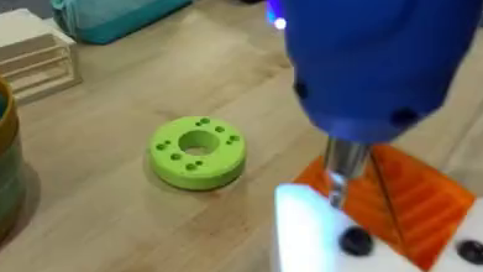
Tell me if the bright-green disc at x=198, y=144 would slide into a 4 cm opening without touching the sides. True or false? False
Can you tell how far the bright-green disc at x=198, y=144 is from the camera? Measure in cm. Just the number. 43.6
